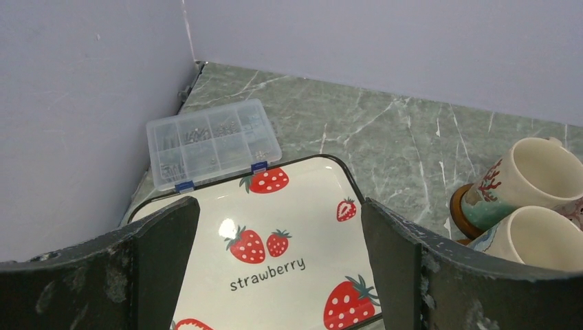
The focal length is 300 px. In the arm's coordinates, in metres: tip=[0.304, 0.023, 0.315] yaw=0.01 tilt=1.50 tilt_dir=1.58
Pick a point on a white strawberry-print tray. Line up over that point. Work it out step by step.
White strawberry-print tray: pixel (278, 275)
Spot straight below the gripper: (269, 308)
Gap right in the picture ≈ 0.009 m
Gap up in the picture ≈ 0.043 m
Picture right, in the arm's axes = (cos(yaw), sin(yaw)) = (cos(0.01), sin(0.01)) = (1.000, 0.010)
Picture up, in the arm's axes = (-sin(yaw), cos(yaw)) = (-0.010, 1.000)
Move = gap right * picture right + gap up * picture up = 0.009 * (1.000, 0.010) + 0.043 * (-0.010, 1.000) = (0.009, 0.043) m
New position = tip + move = (0.304, 0.023) + (0.009, 0.043) = (0.313, 0.066) m
Length of the move = sqrt(0.009^2 + 0.043^2) = 0.044 m
Lined up already (within 0.02 m)? 0.044 >= 0.02, so no
